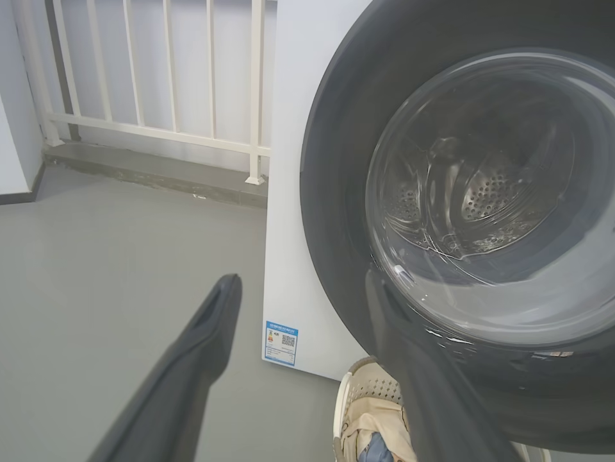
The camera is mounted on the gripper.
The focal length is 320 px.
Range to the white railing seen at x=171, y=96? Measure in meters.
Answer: 1.232
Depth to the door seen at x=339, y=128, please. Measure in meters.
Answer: 0.390
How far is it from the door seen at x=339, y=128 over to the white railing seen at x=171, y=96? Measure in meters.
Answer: 1.095
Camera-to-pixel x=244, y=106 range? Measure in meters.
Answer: 1.203
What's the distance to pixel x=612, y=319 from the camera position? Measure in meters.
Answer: 0.422
